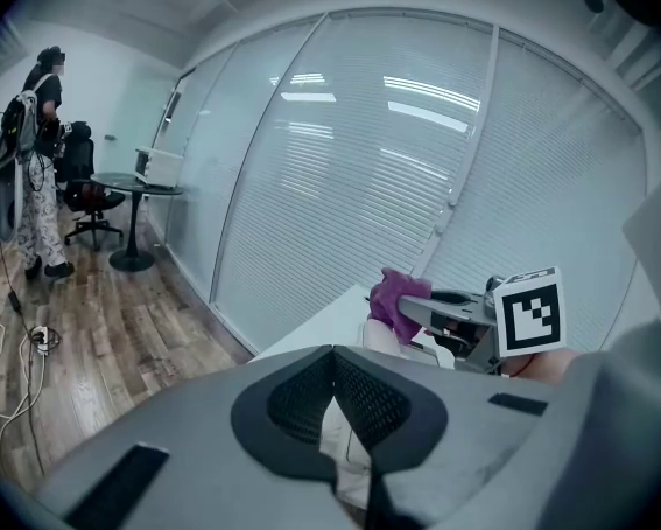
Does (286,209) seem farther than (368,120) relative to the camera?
Yes

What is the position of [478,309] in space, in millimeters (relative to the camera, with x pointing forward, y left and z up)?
(156, -160, -50)

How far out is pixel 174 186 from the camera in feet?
3.63

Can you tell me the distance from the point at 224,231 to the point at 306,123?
81.3cm

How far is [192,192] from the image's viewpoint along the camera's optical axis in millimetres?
1212

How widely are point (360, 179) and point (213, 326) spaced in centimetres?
131.7

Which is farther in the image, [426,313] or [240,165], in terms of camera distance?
[240,165]

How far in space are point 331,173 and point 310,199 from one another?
14.7cm

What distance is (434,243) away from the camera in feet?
1.87

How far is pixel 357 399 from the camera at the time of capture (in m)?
0.08

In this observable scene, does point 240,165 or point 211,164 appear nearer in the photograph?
point 240,165

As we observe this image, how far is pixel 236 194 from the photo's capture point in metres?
0.97

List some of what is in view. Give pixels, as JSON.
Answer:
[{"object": "round table", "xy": [135, 214]}, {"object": "black office chair", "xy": [85, 194]}]

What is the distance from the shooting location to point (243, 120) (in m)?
0.90

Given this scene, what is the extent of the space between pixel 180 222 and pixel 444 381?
6.668 feet

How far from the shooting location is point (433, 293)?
0.23 m

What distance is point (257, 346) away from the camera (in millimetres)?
1048

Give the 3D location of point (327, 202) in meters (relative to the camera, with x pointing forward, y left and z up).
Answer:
(0.734, 0.015, 0.270)
